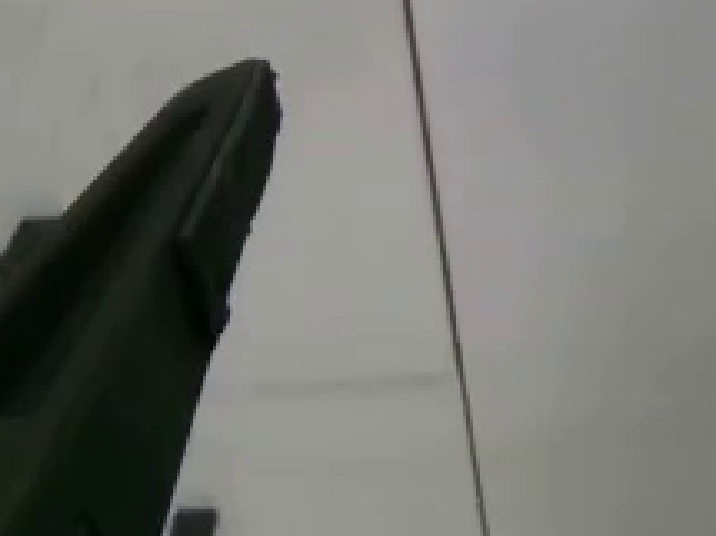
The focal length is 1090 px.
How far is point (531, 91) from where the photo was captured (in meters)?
0.363

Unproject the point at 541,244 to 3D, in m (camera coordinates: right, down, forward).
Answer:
(0.070, -0.008, 0.415)

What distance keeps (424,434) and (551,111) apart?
0.195m

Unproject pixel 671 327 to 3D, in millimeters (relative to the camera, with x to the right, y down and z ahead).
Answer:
(130, 26, 447)

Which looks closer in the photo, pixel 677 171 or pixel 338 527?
pixel 677 171

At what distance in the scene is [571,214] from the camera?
1.324 feet

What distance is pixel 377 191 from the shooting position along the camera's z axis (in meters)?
0.403

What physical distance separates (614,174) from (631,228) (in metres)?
0.029

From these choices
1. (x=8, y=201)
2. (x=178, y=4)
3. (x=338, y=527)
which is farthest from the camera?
(x=338, y=527)

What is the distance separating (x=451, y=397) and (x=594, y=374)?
0.208 ft

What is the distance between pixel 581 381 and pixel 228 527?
0.201 m

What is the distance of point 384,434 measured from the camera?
0.512 m

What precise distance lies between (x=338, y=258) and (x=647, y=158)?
0.124 m

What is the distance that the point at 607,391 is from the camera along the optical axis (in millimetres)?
479

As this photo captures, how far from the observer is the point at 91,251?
0.104 metres

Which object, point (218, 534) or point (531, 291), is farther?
point (218, 534)

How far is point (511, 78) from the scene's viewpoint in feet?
1.179

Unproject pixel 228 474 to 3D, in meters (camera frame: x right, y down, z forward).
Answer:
(-0.055, 0.094, 0.543)

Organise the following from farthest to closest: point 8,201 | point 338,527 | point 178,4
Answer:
point 338,527 > point 8,201 > point 178,4

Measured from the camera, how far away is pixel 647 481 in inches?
20.90

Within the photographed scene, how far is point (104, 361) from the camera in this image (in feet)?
0.302

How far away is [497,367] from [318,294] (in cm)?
8.5
